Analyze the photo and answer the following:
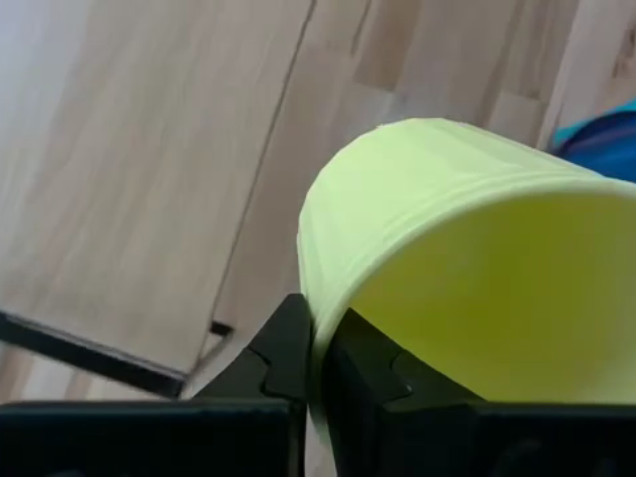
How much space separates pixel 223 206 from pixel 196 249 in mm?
28

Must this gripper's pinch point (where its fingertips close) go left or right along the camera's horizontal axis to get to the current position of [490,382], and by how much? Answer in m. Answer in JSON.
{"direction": "right", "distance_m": 0.053}

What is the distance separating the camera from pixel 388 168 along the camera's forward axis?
109 millimetres

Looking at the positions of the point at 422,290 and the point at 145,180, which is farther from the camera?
the point at 145,180

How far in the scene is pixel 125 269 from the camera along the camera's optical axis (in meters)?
0.23

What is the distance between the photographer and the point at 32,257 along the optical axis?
0.23 meters

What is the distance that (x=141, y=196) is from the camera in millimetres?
232

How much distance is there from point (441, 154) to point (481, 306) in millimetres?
65

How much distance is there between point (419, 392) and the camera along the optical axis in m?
0.06

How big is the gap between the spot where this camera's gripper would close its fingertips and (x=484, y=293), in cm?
6.6

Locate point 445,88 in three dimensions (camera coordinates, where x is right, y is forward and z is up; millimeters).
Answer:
(114, 397, 135)

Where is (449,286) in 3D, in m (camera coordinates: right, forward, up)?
(0.044, 0.150, -0.016)

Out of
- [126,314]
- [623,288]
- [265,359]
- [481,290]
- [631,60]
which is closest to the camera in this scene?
[265,359]

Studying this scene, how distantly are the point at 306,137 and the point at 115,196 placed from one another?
199 mm

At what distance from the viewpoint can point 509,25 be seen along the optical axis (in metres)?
0.40

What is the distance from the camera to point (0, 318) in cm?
23.2

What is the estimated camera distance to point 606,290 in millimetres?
124

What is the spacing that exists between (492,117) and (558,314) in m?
0.30

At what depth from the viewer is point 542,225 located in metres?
0.13

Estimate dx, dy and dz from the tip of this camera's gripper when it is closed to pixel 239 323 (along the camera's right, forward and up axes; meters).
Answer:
(-0.070, 0.264, -0.055)

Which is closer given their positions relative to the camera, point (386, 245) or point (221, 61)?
point (386, 245)

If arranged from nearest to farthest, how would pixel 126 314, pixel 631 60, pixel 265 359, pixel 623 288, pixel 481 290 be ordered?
pixel 265 359 < pixel 623 288 < pixel 481 290 < pixel 126 314 < pixel 631 60

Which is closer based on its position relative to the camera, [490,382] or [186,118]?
[490,382]

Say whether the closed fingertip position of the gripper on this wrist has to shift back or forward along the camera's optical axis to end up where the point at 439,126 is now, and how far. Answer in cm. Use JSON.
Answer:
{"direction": "forward", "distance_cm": 2.2}

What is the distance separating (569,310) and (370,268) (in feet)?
0.28

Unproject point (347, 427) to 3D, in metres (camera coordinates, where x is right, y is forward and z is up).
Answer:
(0.005, 0.076, -0.033)

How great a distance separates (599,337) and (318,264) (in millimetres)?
87
